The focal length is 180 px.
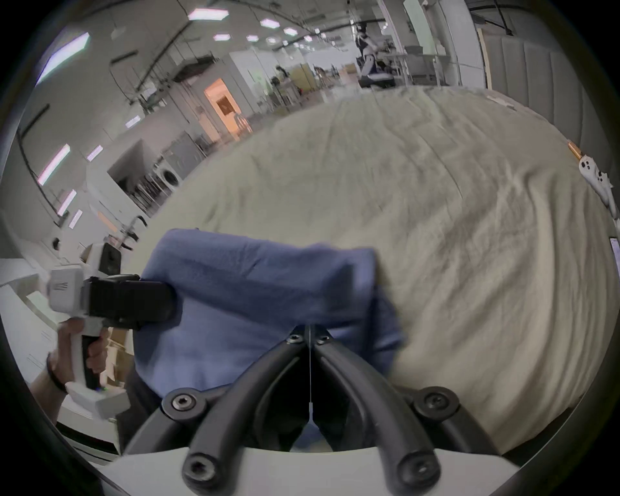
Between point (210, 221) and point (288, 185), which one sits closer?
point (288, 185)

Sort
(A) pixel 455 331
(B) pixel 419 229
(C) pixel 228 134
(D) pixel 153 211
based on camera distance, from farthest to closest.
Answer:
(C) pixel 228 134
(D) pixel 153 211
(B) pixel 419 229
(A) pixel 455 331

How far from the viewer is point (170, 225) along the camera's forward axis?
0.540m

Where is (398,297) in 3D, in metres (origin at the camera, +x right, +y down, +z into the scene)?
(0.077, 0.044, 0.145)

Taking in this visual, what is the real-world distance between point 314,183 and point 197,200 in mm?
461

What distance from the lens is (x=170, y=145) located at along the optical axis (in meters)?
1.771

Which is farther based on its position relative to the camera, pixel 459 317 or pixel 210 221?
pixel 210 221

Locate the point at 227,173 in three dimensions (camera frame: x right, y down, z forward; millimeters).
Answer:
(-281, -252, 549)

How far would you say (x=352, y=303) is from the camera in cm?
14.0

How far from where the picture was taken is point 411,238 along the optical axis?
17.2 cm

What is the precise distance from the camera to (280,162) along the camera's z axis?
16.02 inches

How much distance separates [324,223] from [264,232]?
94 millimetres

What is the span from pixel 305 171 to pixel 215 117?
8.070 metres

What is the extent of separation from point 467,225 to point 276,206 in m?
0.274

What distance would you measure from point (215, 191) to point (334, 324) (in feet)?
1.709

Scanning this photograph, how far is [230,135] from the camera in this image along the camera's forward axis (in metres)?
5.497

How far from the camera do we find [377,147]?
0.295 m

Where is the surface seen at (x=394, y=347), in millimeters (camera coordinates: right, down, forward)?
(68, 80, 124)

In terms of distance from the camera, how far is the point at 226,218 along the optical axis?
0.349m

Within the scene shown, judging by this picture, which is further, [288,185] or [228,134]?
[228,134]

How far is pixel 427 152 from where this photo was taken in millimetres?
238

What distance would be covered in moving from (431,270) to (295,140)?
19.47 inches

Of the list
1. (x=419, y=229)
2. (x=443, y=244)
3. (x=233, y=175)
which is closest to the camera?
(x=443, y=244)
